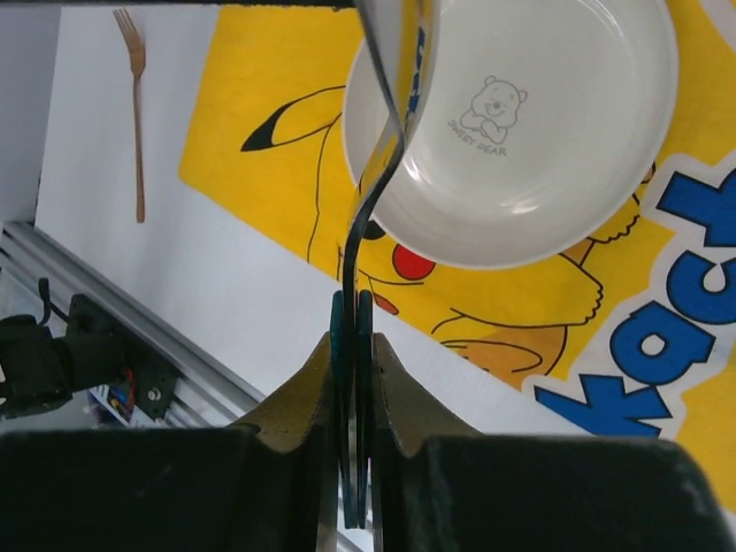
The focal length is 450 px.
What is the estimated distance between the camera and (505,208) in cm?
29.2

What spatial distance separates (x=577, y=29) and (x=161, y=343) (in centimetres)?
47.1

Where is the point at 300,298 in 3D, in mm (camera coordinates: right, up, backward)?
(-58, -16, -390)

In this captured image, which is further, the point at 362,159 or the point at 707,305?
the point at 362,159

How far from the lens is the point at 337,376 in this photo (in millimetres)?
117

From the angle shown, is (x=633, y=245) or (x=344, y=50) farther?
(x=344, y=50)

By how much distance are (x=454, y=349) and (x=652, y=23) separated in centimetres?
22.4

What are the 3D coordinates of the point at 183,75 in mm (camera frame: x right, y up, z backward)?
(-181, 200, -437)

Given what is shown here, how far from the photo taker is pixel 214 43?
16.15 inches

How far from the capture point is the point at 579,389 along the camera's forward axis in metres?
0.28

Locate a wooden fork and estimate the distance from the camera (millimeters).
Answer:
(136, 115), 480 millimeters

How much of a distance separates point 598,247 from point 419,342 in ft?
0.45

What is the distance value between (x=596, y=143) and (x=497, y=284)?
0.341 ft

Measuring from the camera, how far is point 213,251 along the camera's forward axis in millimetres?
439

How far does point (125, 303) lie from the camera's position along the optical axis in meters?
0.53

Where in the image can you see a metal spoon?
(370, 207)

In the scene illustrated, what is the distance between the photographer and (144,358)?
499 millimetres

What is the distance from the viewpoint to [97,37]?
1.645 ft

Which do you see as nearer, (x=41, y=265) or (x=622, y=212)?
(x=622, y=212)
